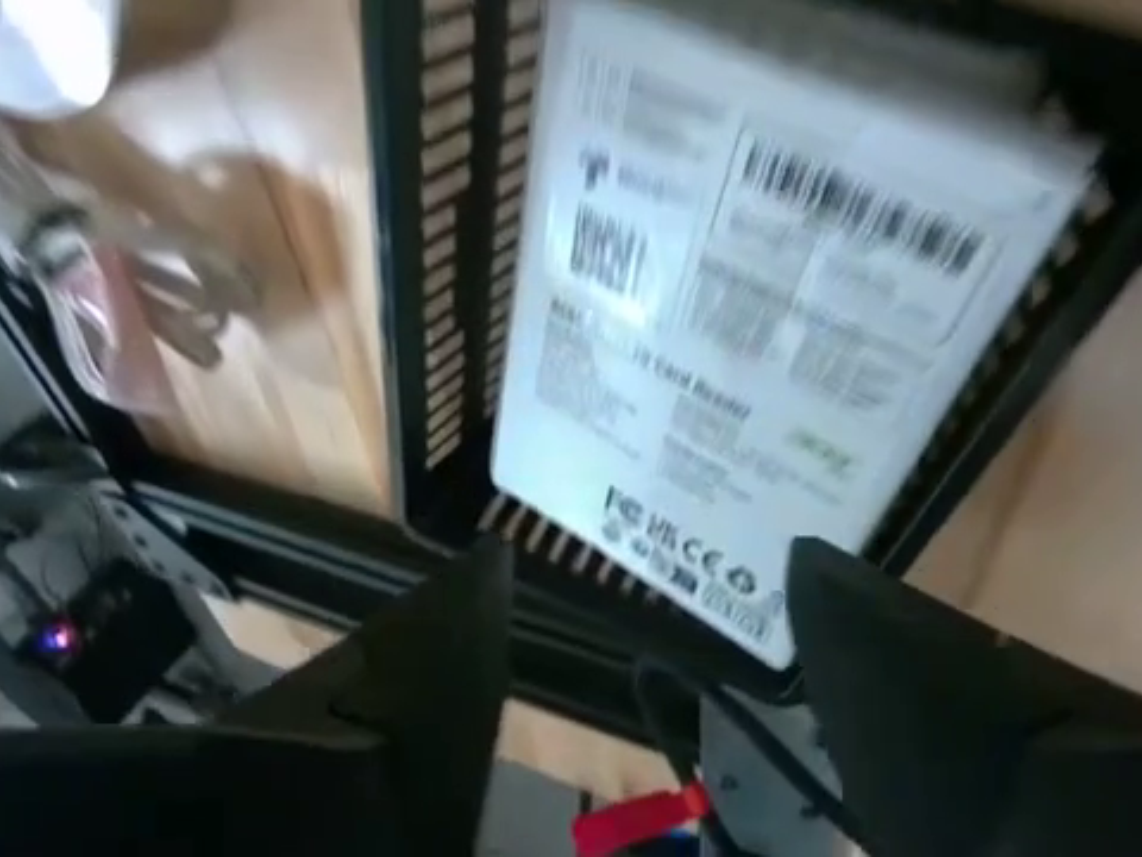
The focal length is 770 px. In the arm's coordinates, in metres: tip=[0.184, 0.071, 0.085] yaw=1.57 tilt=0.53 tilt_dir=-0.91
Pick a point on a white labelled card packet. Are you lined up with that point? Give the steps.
White labelled card packet: pixel (791, 358)
Where the gripper would land: (753, 379)
Gap right in the image ≈ 0.006 m
Gap up in the image ≈ 0.007 m
Image right, in the arm's axes = (cos(yaw), sin(yaw)) = (cos(1.57), sin(1.57)) = (0.001, 1.000)
Image up, in the arm's axes = (-sin(yaw), cos(yaw)) = (-1.000, 0.001)
Move = gap right · image right + gap up · image up = 0.006 · (0.001, 1.000) + 0.007 · (-1.000, 0.001) = (-0.007, 0.006) m
Target = tip + move = (0.184, 0.071) + (-0.007, 0.006) = (0.177, 0.077) m
Length of the move = √((-0.007)² + 0.006²) = 0.009 m
Lined up (within 0.02 m)? 0.009 < 0.02, so yes
